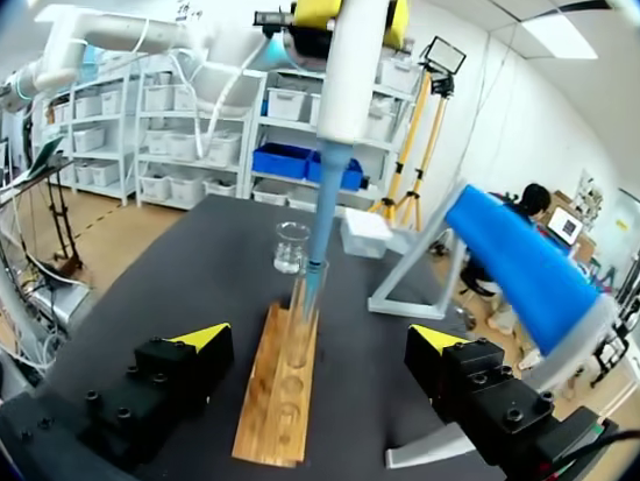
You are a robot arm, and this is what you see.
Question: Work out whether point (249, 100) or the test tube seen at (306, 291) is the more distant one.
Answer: The more distant is point (249, 100).

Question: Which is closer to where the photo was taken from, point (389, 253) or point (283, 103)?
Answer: Point (389, 253), it seems.

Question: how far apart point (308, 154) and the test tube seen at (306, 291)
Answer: Roughly 217.4 cm.

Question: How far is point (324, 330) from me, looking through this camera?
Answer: Roughly 37.6 cm from the viewpoint.

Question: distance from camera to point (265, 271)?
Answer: Estimated at 47.2 cm.

